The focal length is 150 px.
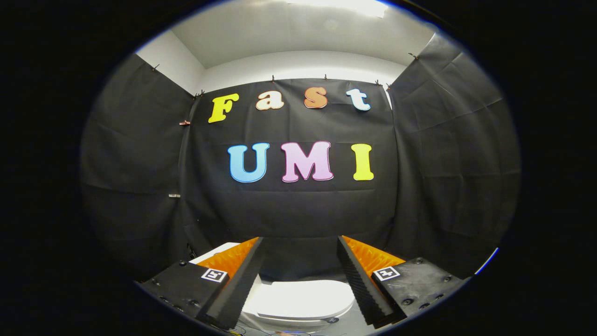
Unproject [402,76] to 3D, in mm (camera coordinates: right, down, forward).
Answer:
(1036, -1173, 1003)

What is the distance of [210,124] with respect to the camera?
1.17 m

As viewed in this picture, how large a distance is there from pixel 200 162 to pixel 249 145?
1.502ft

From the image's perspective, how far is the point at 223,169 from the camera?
1075mm

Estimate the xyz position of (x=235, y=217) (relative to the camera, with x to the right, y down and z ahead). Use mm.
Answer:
(-500, 363, 1012)

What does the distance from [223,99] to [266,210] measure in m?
1.33

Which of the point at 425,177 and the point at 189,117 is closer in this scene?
the point at 425,177

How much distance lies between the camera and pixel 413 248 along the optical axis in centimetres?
80.5

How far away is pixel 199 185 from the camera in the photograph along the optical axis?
1.03m

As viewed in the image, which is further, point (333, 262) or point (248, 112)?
point (248, 112)

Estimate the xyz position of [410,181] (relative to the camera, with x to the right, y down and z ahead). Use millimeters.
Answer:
(878, 66, 1026)

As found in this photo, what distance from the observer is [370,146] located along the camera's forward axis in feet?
3.94

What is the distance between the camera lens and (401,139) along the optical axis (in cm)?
116.4

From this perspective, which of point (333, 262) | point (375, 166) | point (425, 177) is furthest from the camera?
point (375, 166)

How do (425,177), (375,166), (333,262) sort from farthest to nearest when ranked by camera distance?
(375,166)
(333,262)
(425,177)

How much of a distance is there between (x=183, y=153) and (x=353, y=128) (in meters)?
1.54

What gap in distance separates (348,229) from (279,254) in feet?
1.85

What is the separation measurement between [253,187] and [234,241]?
0.53m

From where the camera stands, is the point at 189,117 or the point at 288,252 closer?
the point at 288,252

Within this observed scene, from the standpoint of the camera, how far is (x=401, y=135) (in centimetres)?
116.5

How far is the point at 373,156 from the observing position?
118.1 centimetres

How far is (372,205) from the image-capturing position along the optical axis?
3.586 feet

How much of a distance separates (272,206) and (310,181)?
340 millimetres
